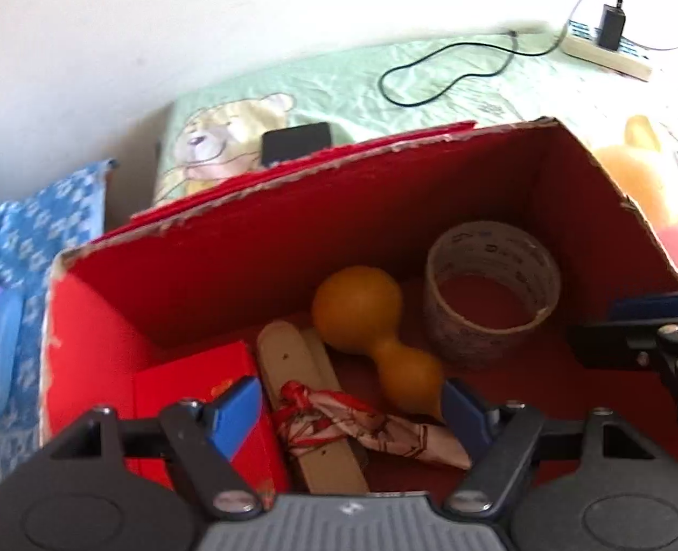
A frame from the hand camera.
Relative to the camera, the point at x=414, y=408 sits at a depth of 21.9cm.
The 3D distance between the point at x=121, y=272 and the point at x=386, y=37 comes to 50.2cm.
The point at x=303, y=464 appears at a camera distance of 20.1cm.
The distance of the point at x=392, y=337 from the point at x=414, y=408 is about 4.5cm.
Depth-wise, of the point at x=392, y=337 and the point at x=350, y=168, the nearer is the point at x=350, y=168.
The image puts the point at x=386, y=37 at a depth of 51.0cm.
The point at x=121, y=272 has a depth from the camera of 20.0cm.
